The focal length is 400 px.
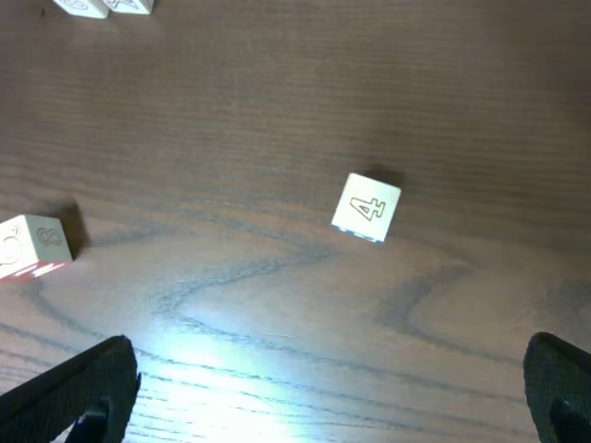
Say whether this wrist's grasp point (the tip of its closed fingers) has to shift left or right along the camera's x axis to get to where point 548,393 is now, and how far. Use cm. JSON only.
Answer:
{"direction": "right", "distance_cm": 4.5}

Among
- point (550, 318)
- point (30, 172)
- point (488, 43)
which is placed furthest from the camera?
point (30, 172)

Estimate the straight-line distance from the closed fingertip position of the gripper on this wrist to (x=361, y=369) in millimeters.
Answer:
151

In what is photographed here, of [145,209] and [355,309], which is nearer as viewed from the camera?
[355,309]

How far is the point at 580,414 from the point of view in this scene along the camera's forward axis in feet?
0.222

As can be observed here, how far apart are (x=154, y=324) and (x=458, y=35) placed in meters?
0.263

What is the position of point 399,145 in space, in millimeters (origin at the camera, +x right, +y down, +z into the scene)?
(64, -47, 242)

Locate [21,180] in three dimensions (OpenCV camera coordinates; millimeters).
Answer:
(-183, -28, 279)

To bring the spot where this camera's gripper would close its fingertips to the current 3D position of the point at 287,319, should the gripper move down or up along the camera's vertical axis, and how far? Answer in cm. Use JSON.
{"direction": "down", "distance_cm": 2.5}

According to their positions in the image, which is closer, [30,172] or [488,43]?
[488,43]

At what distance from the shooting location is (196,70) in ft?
0.877

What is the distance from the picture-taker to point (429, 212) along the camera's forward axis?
0.772 feet

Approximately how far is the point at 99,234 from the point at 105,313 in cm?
5.0

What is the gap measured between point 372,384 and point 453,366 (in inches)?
1.90

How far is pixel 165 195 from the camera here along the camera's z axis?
262mm

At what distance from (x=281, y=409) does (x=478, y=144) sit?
0.649 feet

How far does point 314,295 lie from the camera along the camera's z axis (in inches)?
9.49

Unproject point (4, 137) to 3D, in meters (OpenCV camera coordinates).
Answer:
(-0.198, -0.058, 0.284)

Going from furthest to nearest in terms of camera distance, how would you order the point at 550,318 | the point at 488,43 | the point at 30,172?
1. the point at 30,172
2. the point at 488,43
3. the point at 550,318

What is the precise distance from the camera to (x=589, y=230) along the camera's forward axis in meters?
0.219

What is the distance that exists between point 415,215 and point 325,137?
7.4 cm

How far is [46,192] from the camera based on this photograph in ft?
0.904

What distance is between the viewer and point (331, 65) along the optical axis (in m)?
0.253

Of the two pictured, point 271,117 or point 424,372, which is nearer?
point 424,372

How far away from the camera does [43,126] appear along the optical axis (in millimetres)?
281

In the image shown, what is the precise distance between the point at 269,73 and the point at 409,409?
223 mm

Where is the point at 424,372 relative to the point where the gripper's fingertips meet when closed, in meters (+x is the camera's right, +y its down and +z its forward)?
(0.068, 0.053, 0.132)
